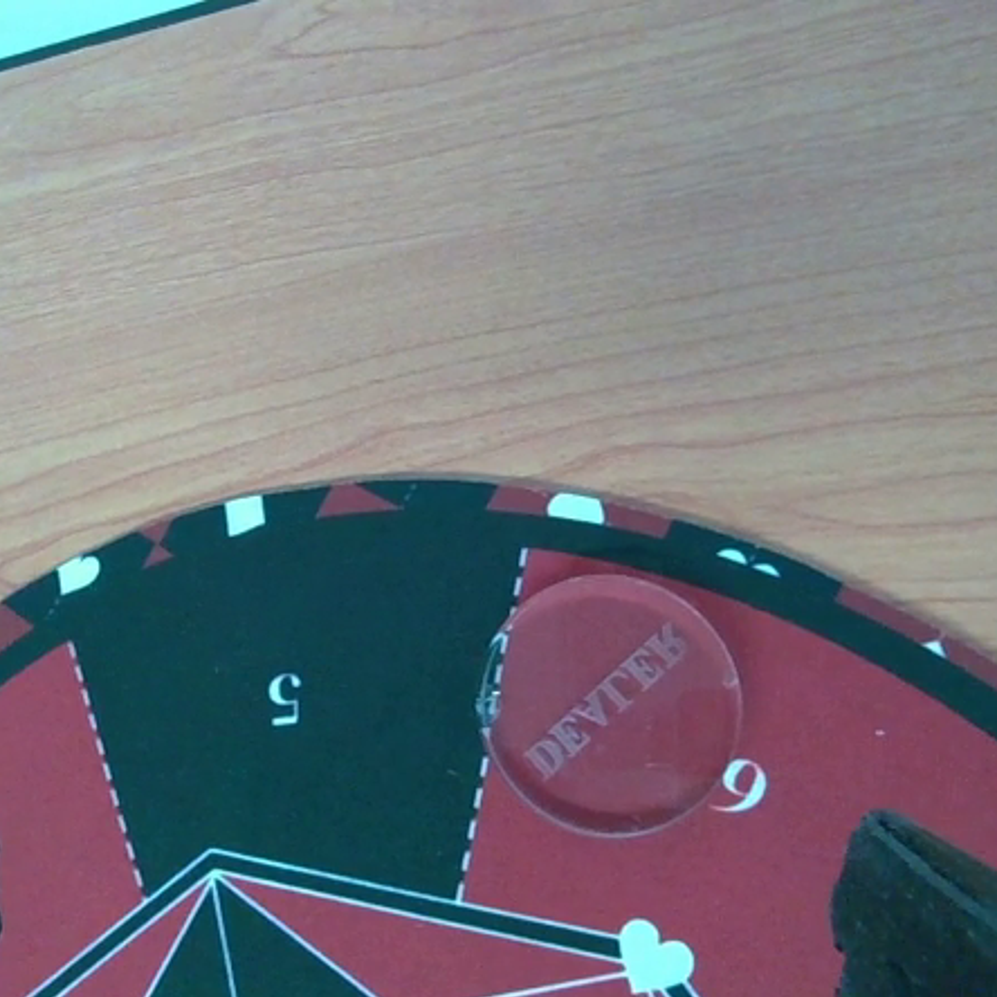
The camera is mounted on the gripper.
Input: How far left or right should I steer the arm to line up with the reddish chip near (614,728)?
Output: 2 in to the right
